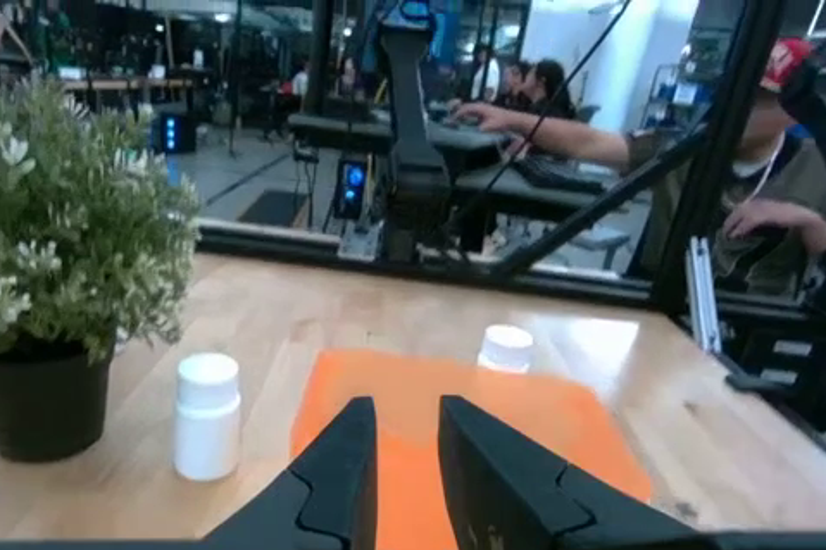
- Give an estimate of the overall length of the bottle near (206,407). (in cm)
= 7.8
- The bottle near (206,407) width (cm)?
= 3.7
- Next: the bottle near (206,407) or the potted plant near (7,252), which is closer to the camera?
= potted plant
